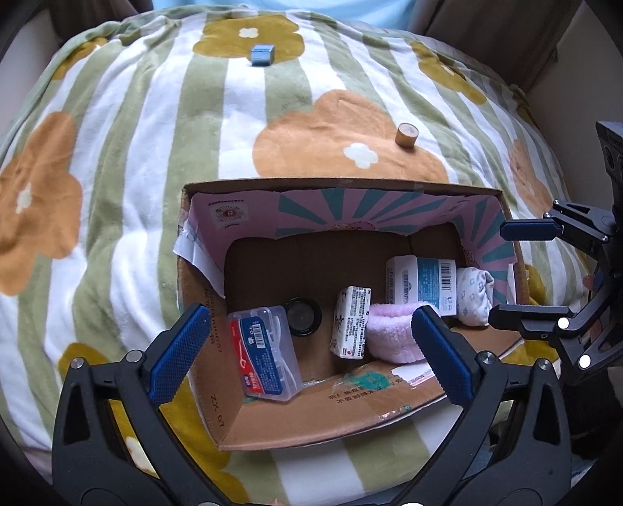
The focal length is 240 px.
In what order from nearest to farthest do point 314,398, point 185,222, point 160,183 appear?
1. point 185,222
2. point 314,398
3. point 160,183

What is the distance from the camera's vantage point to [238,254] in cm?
24.0

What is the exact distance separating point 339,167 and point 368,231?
3.69 inches

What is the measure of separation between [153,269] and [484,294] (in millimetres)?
381

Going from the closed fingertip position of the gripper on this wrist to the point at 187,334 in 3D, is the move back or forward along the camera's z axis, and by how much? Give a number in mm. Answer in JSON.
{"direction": "back", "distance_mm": 46}

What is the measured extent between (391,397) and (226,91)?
17.63 inches

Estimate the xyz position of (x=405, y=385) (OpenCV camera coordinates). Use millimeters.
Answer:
(77, 120, 161)

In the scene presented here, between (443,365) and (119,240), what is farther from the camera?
(119,240)

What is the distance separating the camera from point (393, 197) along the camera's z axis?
0.197 meters

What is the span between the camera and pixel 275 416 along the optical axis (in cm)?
14.6

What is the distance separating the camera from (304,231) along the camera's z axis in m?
0.241

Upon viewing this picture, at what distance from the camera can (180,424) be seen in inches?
5.82

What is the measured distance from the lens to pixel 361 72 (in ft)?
1.335

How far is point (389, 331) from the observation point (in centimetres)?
18.9

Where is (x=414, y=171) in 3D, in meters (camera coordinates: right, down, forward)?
(0.154, -0.103, 0.326)

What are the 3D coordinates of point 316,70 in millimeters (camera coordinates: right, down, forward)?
(9, -321, 372)

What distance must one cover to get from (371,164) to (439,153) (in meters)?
0.155

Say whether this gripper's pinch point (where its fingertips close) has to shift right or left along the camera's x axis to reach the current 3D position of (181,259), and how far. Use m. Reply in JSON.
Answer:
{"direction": "left", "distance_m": 0.079}

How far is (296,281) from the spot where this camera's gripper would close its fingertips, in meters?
0.112

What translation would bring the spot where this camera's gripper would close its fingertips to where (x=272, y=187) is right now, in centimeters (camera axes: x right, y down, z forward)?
(-2.6, -7.1, 2.7)

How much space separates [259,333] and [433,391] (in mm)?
150

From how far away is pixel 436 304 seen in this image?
22.6 cm

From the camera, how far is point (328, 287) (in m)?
0.244

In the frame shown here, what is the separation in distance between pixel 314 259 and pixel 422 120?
1.145 ft

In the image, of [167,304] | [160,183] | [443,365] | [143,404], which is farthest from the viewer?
[160,183]

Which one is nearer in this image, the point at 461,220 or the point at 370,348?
the point at 370,348

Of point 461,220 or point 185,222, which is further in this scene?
point 461,220
